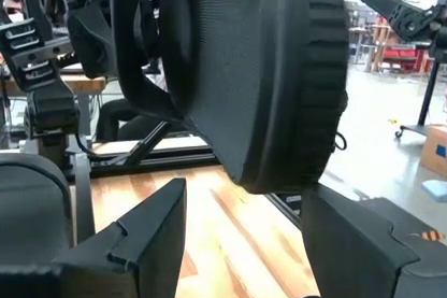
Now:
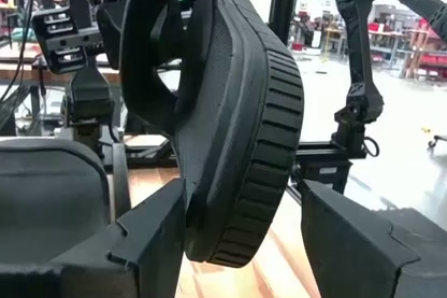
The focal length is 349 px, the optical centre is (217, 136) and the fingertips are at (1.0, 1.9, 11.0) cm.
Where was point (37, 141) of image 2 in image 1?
out of view
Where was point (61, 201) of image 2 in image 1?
[21, 217]
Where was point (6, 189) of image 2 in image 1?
out of view
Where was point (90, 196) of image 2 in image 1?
[53, 209]
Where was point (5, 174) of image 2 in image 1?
out of view
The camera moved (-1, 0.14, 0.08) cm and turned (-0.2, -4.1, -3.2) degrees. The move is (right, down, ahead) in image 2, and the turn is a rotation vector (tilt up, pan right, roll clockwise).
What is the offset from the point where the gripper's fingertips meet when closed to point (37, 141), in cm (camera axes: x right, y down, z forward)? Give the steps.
Same point in image 1: out of view, so can't triangulate
Depth by eye: about 24.8 cm
Right of the camera = (x - centre x) * depth / focal length = (37 - 217) * 24.8 / 349 = -12.8 cm
Down from the camera = (y - centre y) * depth / focal length = (141 - 136) * 24.8 / 349 = 0.4 cm
From the fingertips = (right, down, depth) - fingertips = (-12.8, 0.4, 24.8) - (1.0, 1.9, 11.0) = (-13.8, -1.5, 13.8) cm
Is that point where the fingertips would close? no
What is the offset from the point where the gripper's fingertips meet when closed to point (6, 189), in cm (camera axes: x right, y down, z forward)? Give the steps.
Same point in image 1: out of view, so can't triangulate
Depth by eye: about 23.6 cm
Right of the camera: about -14.4 cm
Down from the camera: about 3.7 cm
From the fingertips = (right, down, depth) - fingertips = (-14.4, 3.7, 23.6) - (1.0, 1.9, 11.0) = (-15.4, 1.8, 12.6) cm
Is that point where the fingertips would close? no
